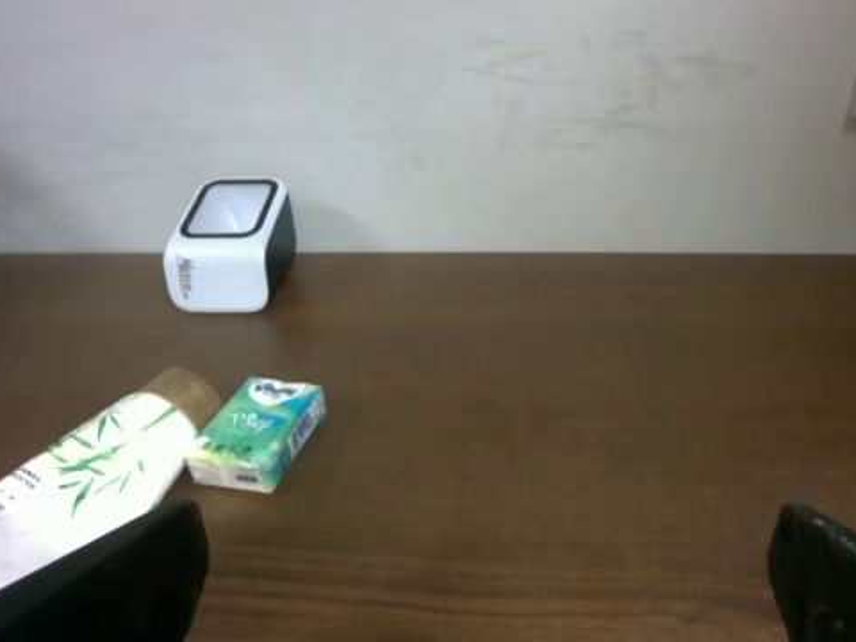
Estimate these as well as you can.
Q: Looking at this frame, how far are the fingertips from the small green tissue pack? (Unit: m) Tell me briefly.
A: 0.265 meters.
